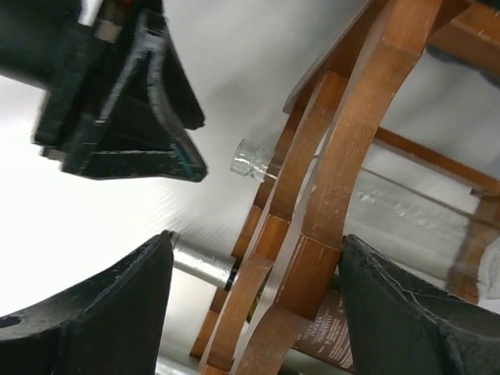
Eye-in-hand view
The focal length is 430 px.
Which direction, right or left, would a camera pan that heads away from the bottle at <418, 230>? left
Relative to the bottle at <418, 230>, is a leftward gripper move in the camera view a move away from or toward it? away from
